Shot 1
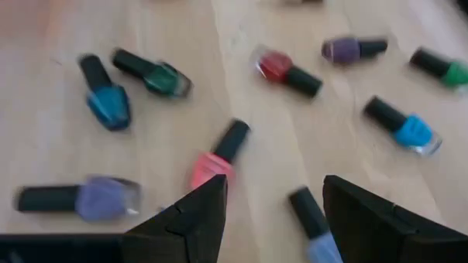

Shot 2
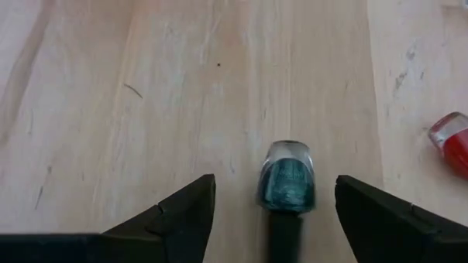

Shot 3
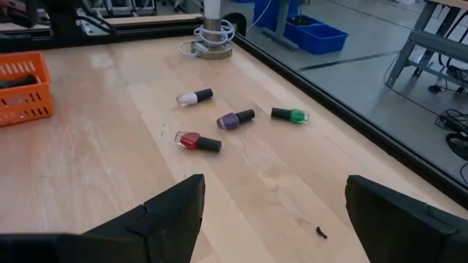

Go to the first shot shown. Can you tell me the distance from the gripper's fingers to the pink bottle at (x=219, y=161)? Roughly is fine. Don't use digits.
Six centimetres.
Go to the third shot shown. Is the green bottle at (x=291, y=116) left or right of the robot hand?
Right.
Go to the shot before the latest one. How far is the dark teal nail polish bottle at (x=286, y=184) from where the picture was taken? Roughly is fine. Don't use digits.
Ten centimetres.
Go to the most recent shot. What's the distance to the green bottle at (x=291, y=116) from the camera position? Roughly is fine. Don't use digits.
Forty-one centimetres.
